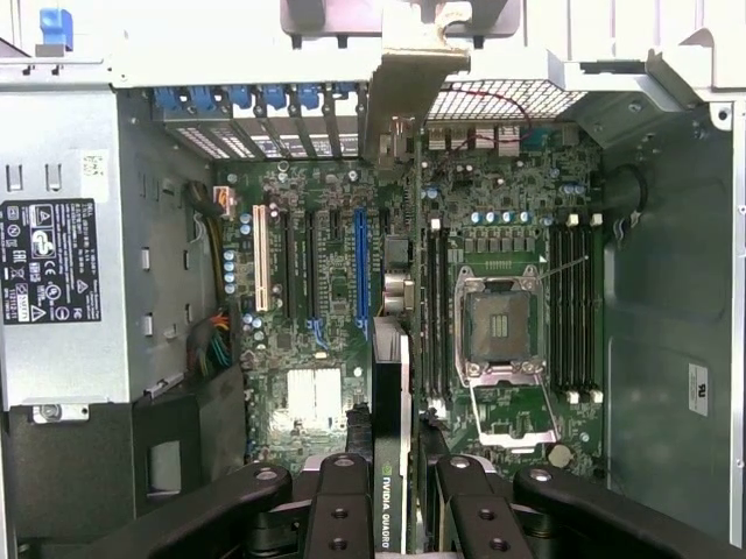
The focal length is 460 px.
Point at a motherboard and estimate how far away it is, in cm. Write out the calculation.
Position in the image: (470, 243)
Edges: (237, 307), (602, 299)
Apparent span = √((602 - 237)² + (307 - 299)²) = 365 px
Actual span ≈ 30.9 cm
Depth = focal length · actual span / apparent span = 460 · 30.9 / 365 = 38.9 cm
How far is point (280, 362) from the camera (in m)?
0.386
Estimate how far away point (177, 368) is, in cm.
30.3
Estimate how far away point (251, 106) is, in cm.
27.2
